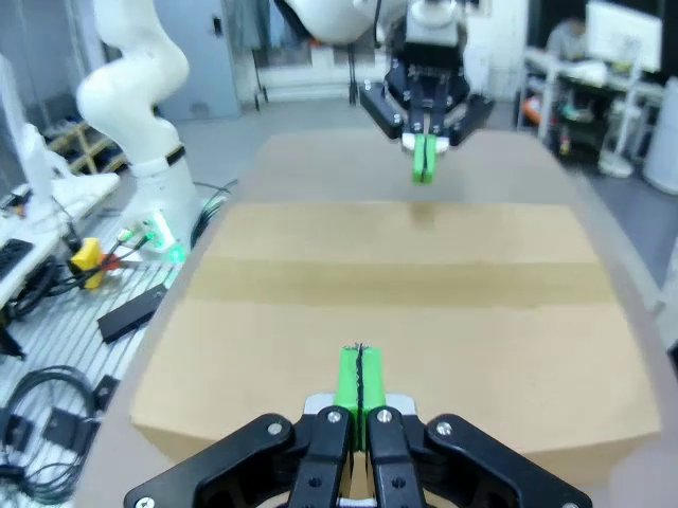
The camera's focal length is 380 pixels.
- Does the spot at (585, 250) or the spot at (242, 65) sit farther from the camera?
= spot at (242, 65)
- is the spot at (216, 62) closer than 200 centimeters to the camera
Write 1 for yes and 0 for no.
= 0
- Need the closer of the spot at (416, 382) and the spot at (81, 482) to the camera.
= spot at (416, 382)
